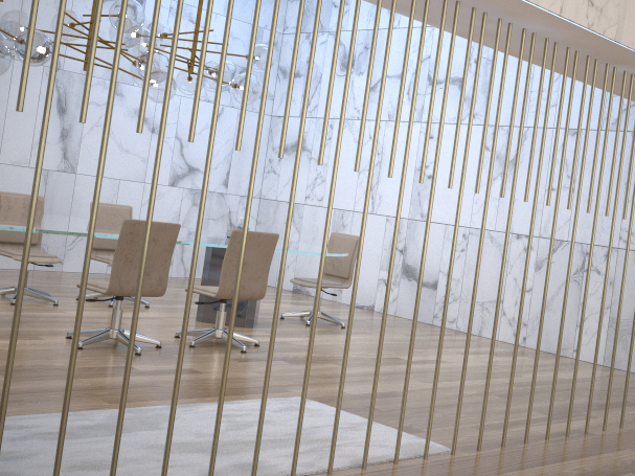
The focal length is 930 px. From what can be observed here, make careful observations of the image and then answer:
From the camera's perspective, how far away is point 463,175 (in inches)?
197

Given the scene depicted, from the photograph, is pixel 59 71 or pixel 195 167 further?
pixel 195 167

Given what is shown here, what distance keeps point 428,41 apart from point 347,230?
2760mm

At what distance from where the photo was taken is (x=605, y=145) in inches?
235

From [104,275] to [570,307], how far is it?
593cm

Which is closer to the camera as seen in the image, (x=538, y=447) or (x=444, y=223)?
(x=538, y=447)

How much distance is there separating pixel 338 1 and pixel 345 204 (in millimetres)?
2942

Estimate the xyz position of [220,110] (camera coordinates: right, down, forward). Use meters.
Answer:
(-1.39, -1.83, 13.33)

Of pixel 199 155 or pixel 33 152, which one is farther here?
pixel 199 155

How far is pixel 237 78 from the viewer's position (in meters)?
8.34

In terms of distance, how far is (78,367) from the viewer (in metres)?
6.33

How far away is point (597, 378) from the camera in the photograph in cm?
876

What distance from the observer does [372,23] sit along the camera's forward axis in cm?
1255

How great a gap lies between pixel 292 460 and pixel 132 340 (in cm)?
130

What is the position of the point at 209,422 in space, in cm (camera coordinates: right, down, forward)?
(-59, 101, 522)

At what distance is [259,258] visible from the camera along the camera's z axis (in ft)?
25.6

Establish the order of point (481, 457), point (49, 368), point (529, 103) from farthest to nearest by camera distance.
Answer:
point (529, 103)
point (49, 368)
point (481, 457)

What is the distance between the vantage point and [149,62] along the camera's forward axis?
3607 mm

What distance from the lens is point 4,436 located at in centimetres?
448

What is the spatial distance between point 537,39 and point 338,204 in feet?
23.7

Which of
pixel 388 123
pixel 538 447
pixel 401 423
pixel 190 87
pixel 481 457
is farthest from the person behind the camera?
pixel 388 123

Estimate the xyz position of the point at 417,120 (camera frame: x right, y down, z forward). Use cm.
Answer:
(129, -151, 1182)

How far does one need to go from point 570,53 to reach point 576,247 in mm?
4381
